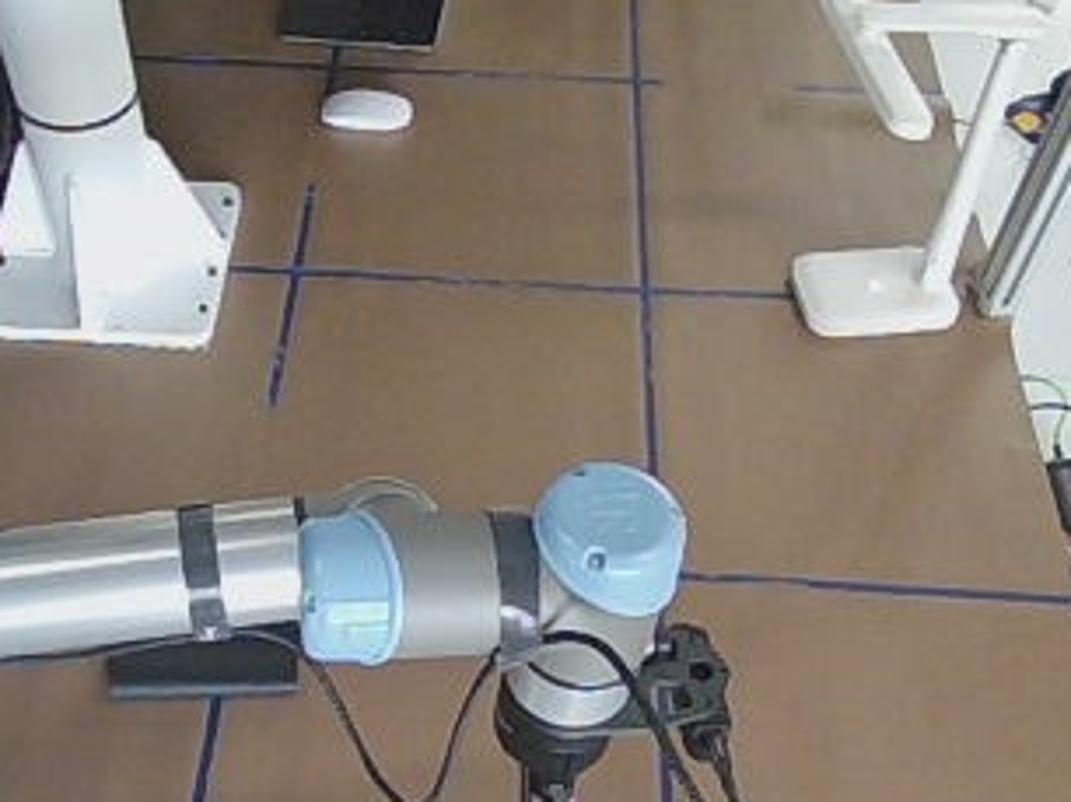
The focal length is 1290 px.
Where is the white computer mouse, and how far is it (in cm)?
(365, 110), 163.1 cm
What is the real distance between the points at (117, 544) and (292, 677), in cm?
42.9
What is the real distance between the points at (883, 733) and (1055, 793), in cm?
14.6
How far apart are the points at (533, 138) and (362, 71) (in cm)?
26.0
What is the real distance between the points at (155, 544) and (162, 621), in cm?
4.6
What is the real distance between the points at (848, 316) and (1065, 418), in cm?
29.3
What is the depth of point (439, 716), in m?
1.149
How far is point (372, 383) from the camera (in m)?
1.384
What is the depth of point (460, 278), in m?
1.475
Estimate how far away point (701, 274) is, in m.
1.478
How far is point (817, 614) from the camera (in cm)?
121.5
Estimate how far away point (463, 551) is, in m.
0.637
